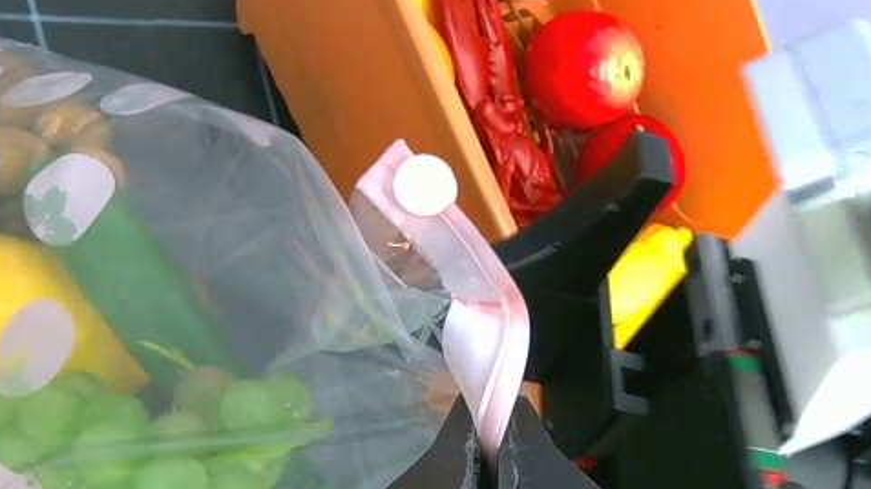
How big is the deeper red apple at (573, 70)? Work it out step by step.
True size ≈ 7.9 cm
Opposite edges: (524, 70), (643, 70)
Apparent size = 643 - 524 = 119 px
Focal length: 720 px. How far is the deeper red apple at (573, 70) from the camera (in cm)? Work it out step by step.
Depth = focal length * true size / apparent size = 720 * 7.9 / 119 = 47.8 cm
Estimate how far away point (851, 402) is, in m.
0.144
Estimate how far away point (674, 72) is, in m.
0.504
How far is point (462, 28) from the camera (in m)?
0.405
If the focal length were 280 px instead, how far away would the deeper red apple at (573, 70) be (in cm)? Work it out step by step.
Depth = focal length * true size / apparent size = 280 * 7.9 / 119 = 18.6 cm
